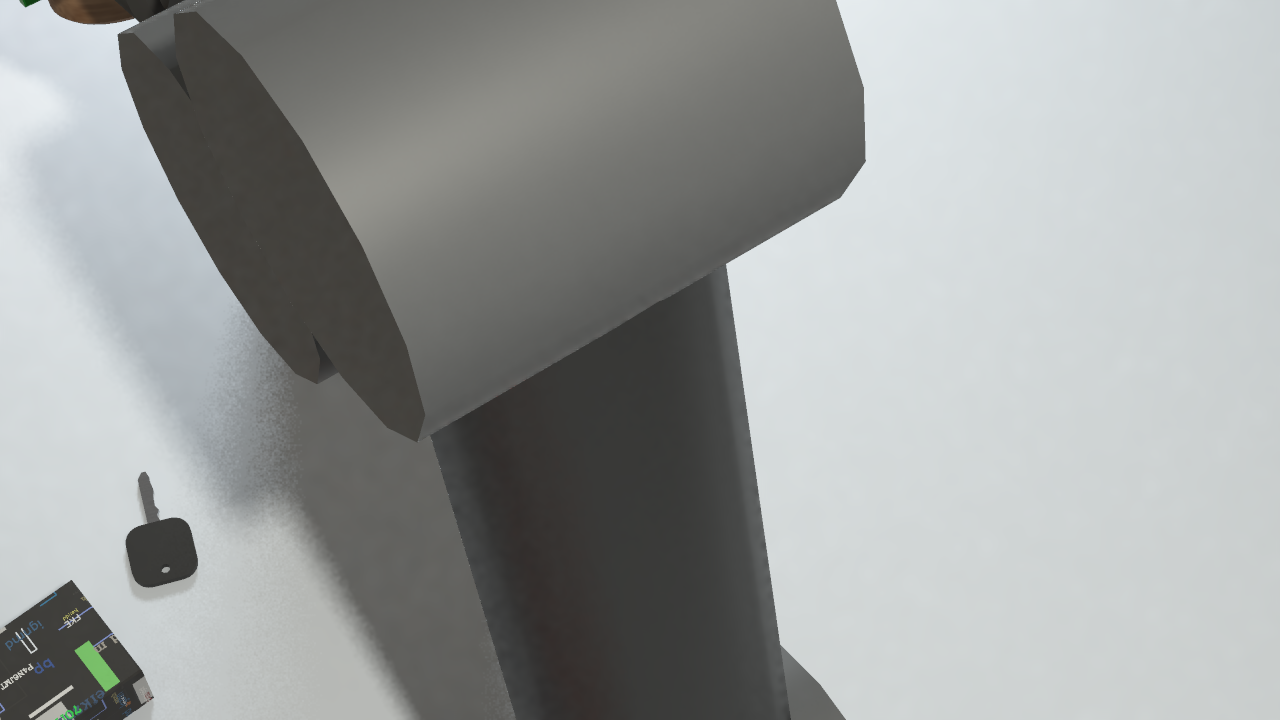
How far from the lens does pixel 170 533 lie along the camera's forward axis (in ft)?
3.346

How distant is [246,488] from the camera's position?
1034 mm

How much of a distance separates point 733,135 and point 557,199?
4.3 cm

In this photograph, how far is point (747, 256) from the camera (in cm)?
109.4

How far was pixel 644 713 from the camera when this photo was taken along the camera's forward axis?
67.3cm

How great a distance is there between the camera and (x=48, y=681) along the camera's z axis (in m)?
0.957

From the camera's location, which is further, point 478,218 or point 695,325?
point 695,325

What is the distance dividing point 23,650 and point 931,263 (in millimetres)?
428

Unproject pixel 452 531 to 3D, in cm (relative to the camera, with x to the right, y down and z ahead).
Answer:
(-7.9, 7.2, 102.8)

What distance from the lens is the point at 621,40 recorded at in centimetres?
50.6

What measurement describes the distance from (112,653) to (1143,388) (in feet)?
1.493

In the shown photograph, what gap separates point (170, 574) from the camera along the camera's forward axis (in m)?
1.011

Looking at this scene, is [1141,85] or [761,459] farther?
[1141,85]

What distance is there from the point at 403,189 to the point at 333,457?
56.3cm

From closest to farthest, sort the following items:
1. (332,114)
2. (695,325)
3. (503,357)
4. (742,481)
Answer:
1. (332,114)
2. (503,357)
3. (695,325)
4. (742,481)

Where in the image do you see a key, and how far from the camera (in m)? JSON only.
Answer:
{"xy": [160, 545], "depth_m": 1.017}

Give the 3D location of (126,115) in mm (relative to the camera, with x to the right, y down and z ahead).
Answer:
(-236, -113, 1119)

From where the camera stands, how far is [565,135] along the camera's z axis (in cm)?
50.1
